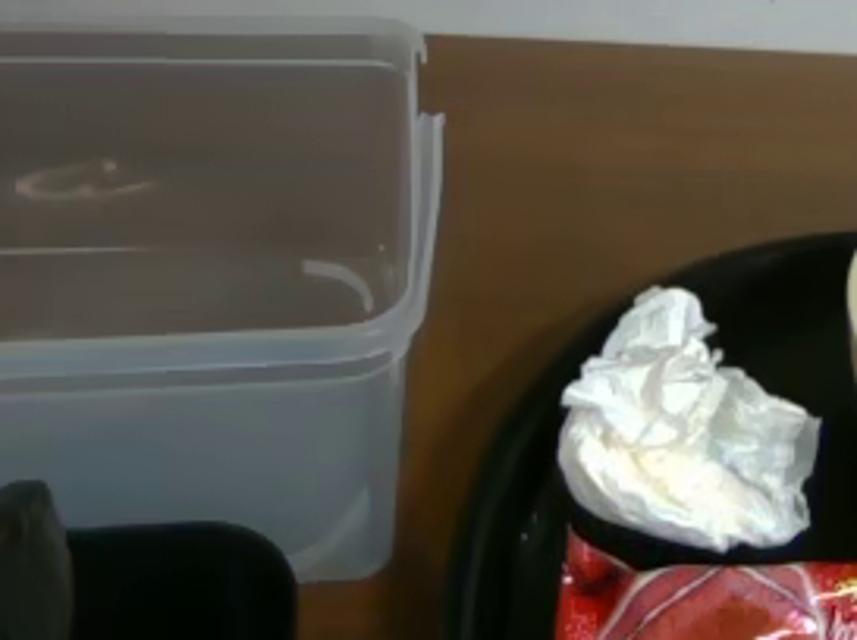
To tow the round black tray at (773, 290) toward the nearer side edge of the picture, do you pull it left? -> no
If you kept only the pixel columns with index above width / 2, would the tissue at (689, 450) still be visible? -> yes
